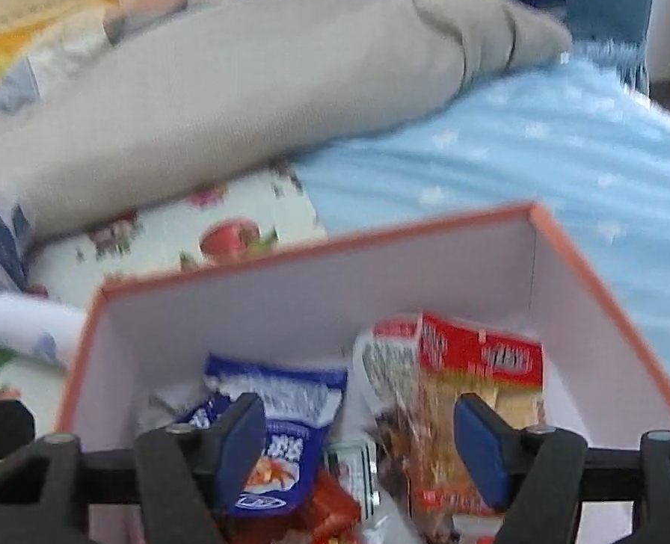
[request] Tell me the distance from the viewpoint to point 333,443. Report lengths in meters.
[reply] approximately 0.371 meters
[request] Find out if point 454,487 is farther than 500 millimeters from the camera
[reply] no
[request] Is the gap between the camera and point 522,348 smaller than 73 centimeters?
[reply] yes
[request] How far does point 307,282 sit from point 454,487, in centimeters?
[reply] approximately 17.8 centimeters
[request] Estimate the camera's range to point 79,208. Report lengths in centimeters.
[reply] approximately 64.3 centimeters
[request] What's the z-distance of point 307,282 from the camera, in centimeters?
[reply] approximately 40.3 centimeters
